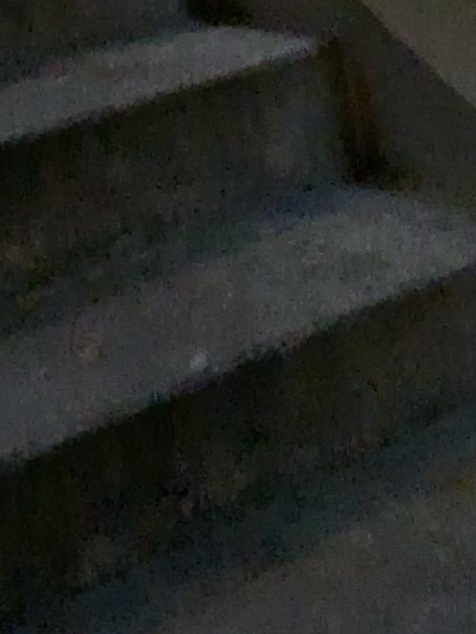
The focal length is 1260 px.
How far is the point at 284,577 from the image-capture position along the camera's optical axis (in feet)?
3.86

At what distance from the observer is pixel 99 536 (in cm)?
119

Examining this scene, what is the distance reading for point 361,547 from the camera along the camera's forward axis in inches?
47.4

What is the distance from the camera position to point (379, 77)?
1.58 m

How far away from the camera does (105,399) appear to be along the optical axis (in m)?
1.17

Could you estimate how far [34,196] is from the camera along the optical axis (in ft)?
4.61

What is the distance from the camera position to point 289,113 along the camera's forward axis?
5.17 feet

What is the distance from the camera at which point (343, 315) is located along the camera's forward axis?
1.28 meters

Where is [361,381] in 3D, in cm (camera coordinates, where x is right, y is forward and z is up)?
(13, 131, -7)

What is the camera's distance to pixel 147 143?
1.47 metres

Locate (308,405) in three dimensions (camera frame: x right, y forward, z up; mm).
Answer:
(70, 1282, -88)
